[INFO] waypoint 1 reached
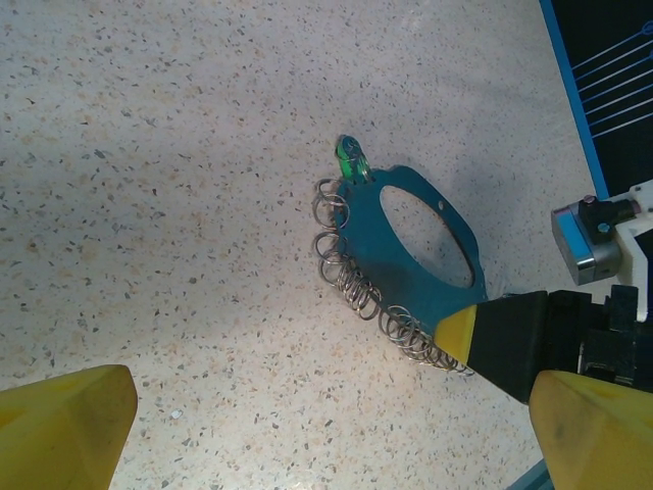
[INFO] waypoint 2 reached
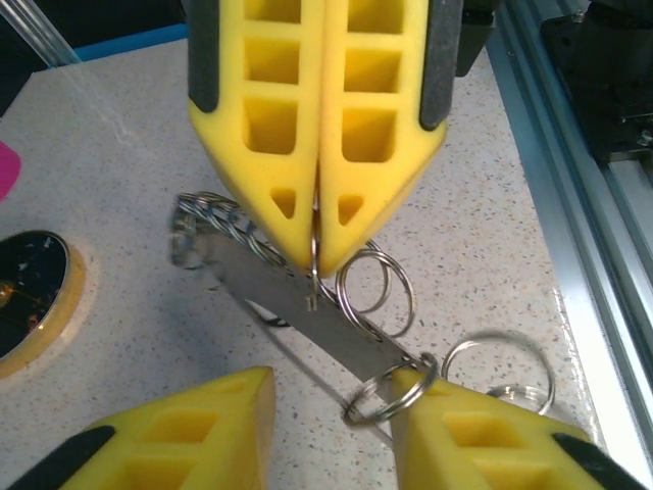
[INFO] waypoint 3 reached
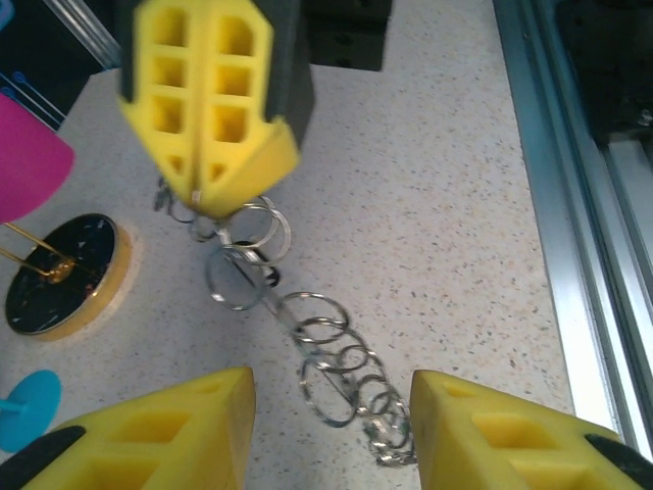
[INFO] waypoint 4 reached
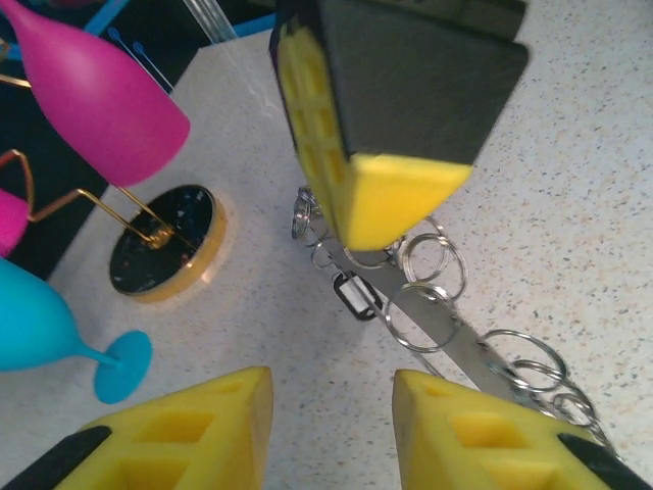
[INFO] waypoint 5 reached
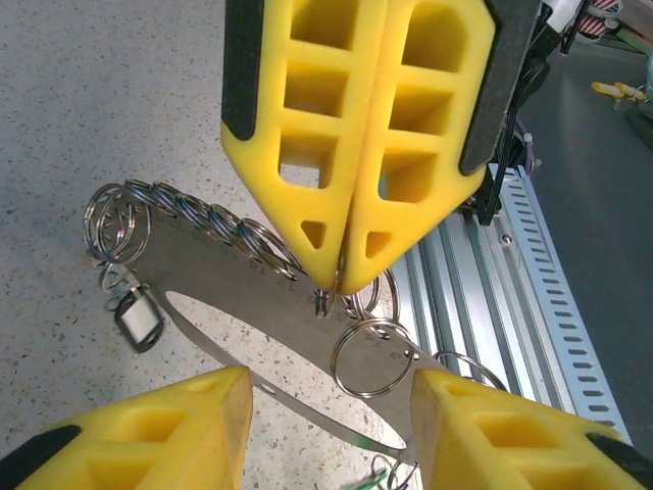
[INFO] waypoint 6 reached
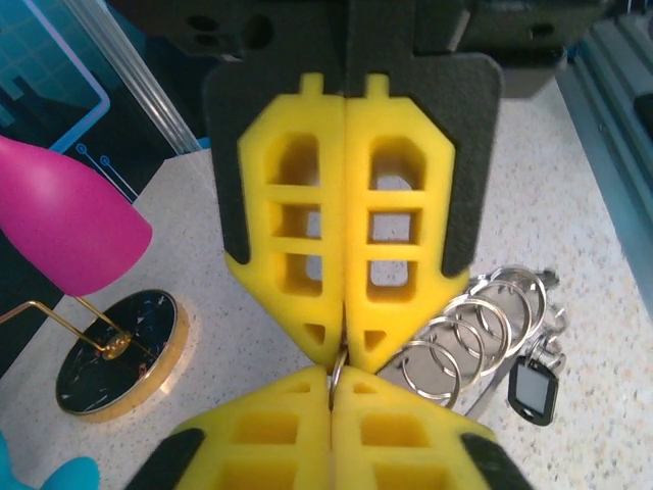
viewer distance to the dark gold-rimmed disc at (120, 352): 42.6 centimetres
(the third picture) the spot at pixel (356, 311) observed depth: 32.4 centimetres
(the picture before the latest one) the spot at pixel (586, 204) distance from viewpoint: 43.0 centimetres
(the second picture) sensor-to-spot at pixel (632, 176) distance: 31.2 centimetres
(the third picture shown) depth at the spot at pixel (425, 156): 38.2 centimetres
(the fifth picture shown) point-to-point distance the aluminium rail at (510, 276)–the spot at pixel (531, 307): 3.2 centimetres
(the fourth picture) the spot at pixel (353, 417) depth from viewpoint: 28.7 centimetres
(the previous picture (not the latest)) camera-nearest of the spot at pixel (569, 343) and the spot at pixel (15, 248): The spot at pixel (15, 248)
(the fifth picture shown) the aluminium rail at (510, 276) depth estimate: 35.4 centimetres
